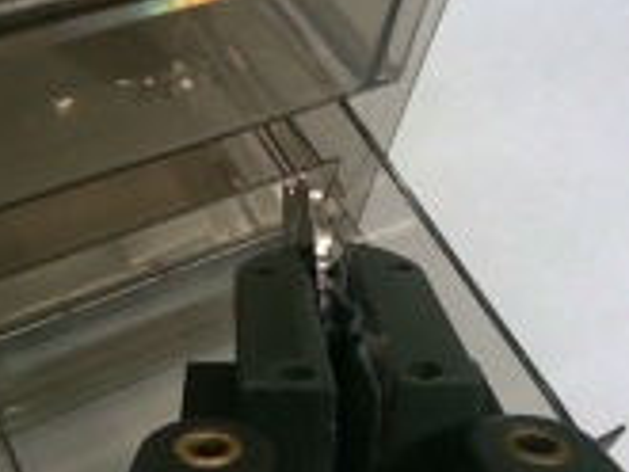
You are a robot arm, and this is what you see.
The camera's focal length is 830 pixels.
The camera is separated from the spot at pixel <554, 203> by 23 cm.
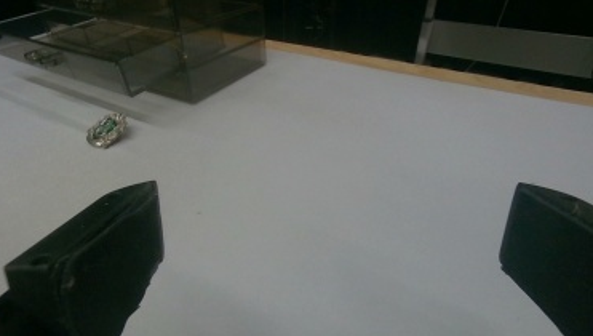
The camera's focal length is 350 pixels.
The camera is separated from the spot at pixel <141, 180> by 25 cm.
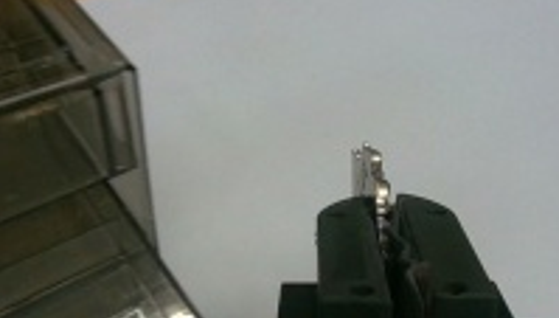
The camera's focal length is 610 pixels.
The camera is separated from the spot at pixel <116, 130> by 15 cm.
